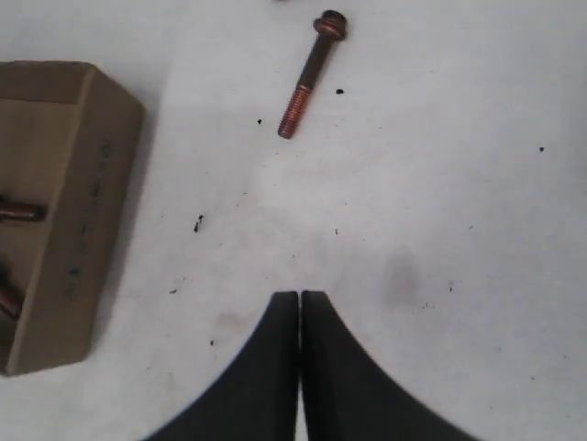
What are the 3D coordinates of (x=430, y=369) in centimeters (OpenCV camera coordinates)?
(7.0, 8.7, 23.5)

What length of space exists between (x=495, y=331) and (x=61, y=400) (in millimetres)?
245

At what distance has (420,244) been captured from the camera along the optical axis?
0.251 metres

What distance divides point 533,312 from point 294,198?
14.0 centimetres

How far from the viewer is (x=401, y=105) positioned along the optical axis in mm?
273

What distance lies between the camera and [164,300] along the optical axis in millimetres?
269

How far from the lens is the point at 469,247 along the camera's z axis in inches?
9.70

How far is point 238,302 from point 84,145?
0.122 meters

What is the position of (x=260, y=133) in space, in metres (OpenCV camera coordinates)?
(-0.021, -0.042, 0.285)

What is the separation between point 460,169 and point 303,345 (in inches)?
7.44

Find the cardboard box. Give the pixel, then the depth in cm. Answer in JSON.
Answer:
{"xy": [87, 203], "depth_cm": 25.6}

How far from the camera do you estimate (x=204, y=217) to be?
0.278 m

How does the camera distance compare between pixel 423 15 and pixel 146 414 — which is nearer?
pixel 146 414

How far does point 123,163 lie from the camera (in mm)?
282

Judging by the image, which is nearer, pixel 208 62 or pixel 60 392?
pixel 60 392

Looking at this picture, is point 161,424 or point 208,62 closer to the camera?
point 161,424

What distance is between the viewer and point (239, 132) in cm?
28.8

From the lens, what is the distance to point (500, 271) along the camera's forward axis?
0.241 meters
